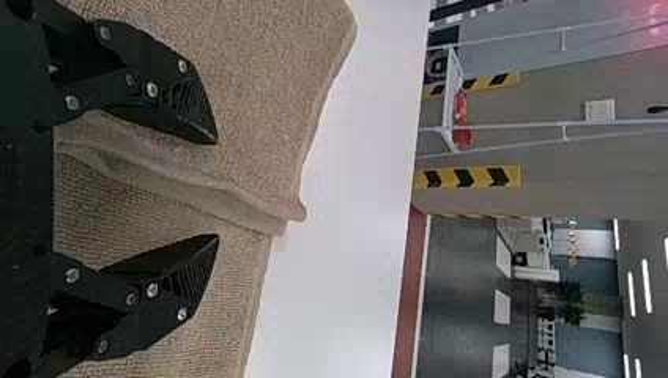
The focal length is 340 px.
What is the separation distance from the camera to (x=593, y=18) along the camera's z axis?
195.0 centimetres

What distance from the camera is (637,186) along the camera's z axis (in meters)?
1.704

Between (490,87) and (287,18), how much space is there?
2174mm

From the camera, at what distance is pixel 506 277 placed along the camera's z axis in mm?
6995

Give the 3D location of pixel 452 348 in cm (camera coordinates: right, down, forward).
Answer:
(123.4, 175.1, 368.8)

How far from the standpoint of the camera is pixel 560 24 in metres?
2.040

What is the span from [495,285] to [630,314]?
713.0cm

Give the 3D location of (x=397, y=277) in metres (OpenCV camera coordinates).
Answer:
(0.075, 0.116, 0.438)

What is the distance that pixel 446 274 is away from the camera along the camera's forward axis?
3.540m

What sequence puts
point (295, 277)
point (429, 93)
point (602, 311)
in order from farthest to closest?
point (602, 311), point (429, 93), point (295, 277)

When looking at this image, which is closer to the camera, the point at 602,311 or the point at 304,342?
the point at 304,342

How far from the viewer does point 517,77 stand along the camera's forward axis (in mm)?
2053

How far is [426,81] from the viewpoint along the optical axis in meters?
2.416

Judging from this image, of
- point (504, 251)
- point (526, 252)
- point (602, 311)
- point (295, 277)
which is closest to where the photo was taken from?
point (295, 277)

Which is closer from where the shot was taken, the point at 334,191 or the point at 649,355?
the point at 334,191

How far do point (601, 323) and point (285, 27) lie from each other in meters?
14.522

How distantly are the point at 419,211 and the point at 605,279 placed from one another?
39.447 ft

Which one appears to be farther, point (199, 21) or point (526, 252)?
point (526, 252)

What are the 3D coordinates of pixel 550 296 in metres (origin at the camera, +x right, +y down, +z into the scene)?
(7.384, 3.823, 11.845)

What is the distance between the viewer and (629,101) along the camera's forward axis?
5.577 feet

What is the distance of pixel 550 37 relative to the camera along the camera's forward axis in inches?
79.87

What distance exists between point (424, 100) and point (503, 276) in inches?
217.59

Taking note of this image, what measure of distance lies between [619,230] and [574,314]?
3.226 m
